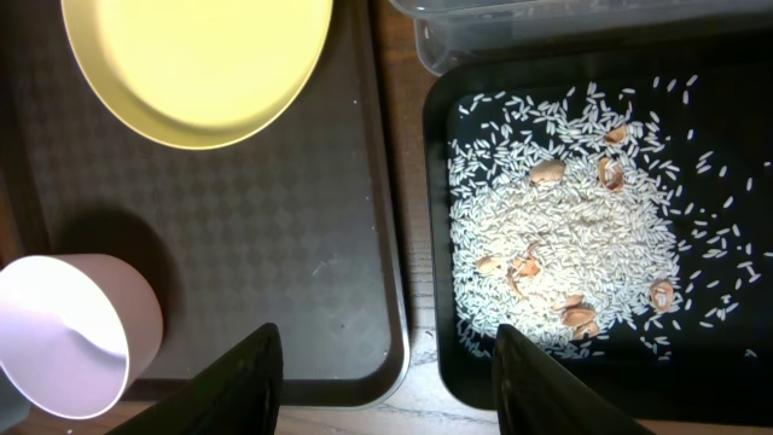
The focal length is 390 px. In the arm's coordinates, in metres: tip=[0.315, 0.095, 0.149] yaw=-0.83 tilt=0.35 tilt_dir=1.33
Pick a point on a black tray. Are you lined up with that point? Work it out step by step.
Black tray: at (704, 387)
Where the gripper would land: (433, 239)
Offset right in the picture ≈ 0.158 m
Offset up in the picture ≈ -0.081 m
Picture right, in the arm's axes = (cos(yaw), sin(yaw)) = (cos(-0.83), sin(-0.83)) = (0.675, -0.738)
Picture up, in the arm's axes = (-sin(yaw), cos(yaw)) = (0.738, 0.675)
Move = offset right × picture right + offset up × picture up = 0.158 × (0.675, -0.738) + (-0.081) × (0.738, 0.675) = (0.047, -0.171) m
New position = tip + move = (0.315, 0.095) + (0.047, -0.171) = (0.362, -0.076) m
Length of the move = √(0.047² + (-0.171)²) = 0.177 m
Lined up (within 0.02 m)? 0.177 ≥ 0.02, so no
